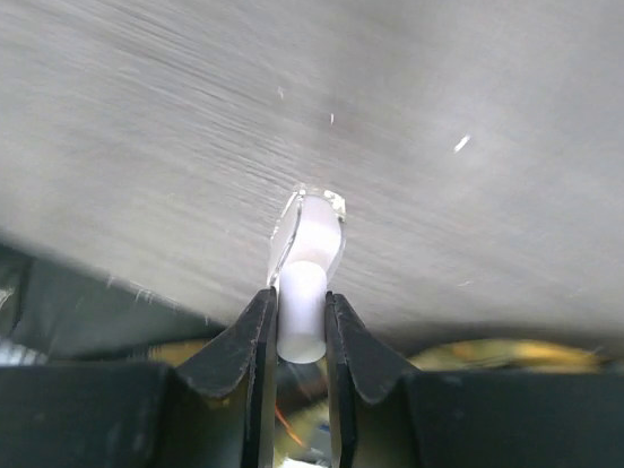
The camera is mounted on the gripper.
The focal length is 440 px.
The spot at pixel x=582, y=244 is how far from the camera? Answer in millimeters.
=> 289 mm
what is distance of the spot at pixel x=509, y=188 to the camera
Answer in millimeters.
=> 280 mm
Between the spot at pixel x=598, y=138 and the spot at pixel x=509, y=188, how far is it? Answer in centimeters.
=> 5.7 cm
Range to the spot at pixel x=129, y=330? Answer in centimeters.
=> 34.6 cm
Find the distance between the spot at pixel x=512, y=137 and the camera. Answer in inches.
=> 10.5 in
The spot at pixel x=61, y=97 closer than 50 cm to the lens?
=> yep
